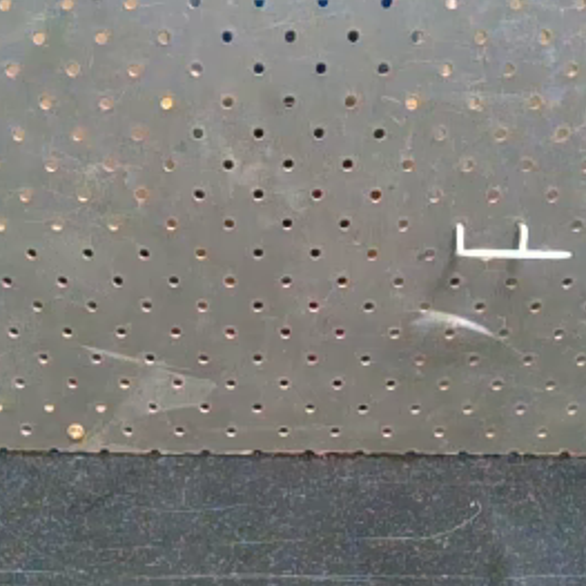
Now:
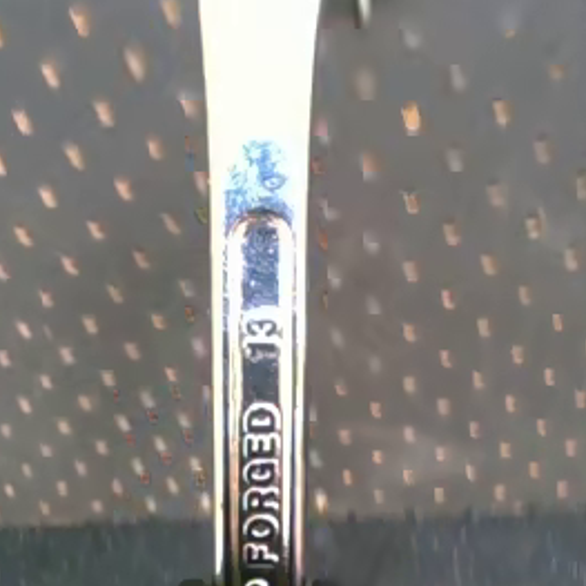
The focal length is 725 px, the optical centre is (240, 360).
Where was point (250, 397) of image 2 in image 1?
moved
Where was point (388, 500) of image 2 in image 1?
[135, 432]
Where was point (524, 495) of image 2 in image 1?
[252, 436]
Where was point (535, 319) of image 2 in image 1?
[239, 250]
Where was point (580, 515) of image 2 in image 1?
[299, 458]
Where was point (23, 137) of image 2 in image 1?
out of view
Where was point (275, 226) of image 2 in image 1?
moved
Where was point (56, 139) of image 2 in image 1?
out of view
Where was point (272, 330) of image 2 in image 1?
moved
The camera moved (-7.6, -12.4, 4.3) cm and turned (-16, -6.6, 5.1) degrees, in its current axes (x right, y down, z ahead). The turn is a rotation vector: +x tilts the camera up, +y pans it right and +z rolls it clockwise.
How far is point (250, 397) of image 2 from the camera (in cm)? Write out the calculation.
Same point in image 1: it moved, so can't triangulate
Estimated depth ≈ 8.6 cm
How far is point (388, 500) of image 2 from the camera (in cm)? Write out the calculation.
Same point in image 1: (135, 432)
Lens distortion: small
With the camera's turn undone = (135, 432) rotated by (16, 6.6, -5.1) degrees = (217, 234)
Shift in y = 234 − 500 = -266 px
Pixels from centre = 234 − 360 = -126 px
Depth = (focal length × move down − pixels from centre × move ahead) ÷ shift = (725 × (-12.4) − (-126) × 4.3) ÷ (-266) = (-8990 − (-541.8)) ÷ (-266) = -8448.2 ÷ (-266) = 31.8 cm
